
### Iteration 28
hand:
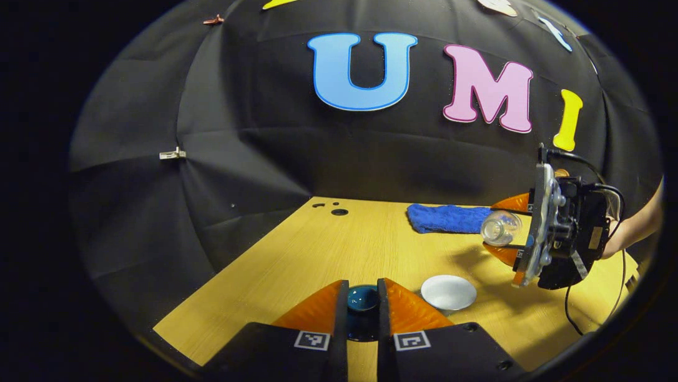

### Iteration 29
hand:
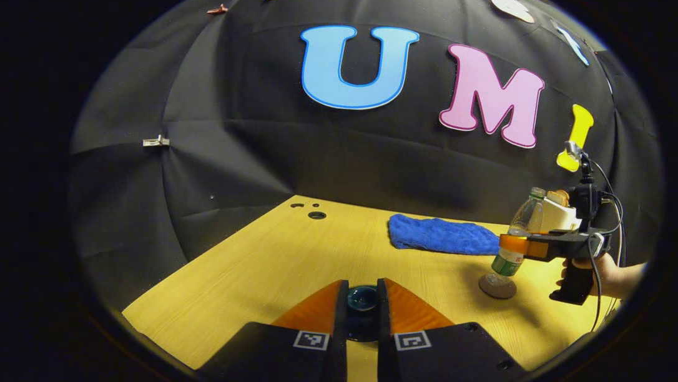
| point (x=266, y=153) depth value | 0.638 m. |
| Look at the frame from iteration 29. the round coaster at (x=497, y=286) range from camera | 0.261 m. |
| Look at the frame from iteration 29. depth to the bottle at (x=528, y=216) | 0.220 m. |
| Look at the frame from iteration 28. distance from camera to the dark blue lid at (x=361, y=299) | 0.115 m. |
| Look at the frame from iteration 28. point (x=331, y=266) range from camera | 0.358 m. |
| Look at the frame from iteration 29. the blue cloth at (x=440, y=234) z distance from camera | 0.466 m. |
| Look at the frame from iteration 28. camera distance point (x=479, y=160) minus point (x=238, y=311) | 0.322 m. |
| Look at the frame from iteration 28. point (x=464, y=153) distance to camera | 0.551 m. |
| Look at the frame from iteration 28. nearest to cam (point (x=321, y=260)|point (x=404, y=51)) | Point (x=321, y=260). |
